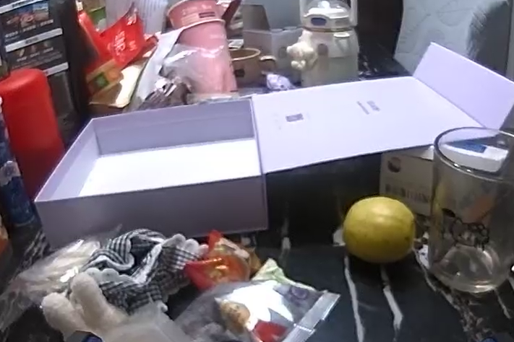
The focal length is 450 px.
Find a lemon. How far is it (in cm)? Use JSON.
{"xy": [379, 224], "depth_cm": 33.9}
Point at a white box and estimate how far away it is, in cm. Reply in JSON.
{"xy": [186, 169], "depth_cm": 52.7}
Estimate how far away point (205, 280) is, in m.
0.314
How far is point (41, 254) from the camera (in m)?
0.396
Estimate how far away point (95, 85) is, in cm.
56.5
